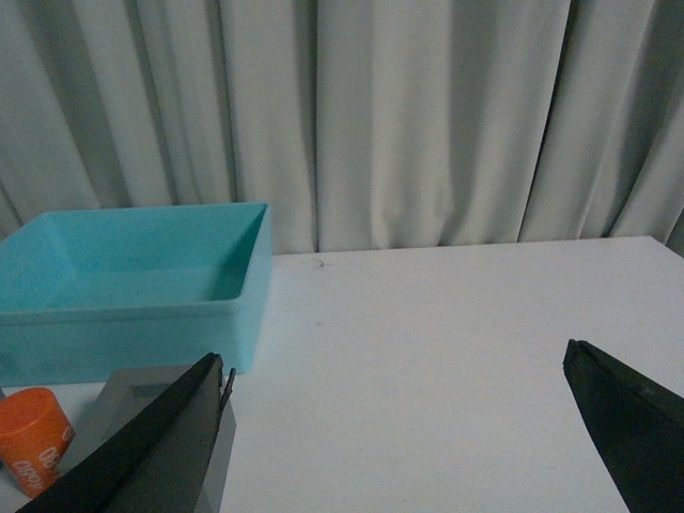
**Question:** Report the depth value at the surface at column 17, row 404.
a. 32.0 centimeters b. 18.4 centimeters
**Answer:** a.

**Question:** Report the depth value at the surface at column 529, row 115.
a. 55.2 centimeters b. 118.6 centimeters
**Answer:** a.

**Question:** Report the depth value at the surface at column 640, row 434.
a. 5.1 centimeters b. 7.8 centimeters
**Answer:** b.

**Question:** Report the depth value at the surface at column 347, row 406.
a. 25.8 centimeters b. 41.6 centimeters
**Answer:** b.

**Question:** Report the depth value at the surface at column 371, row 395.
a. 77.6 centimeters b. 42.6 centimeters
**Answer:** b.

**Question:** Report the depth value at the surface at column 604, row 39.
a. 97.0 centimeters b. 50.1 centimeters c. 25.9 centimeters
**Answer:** b.

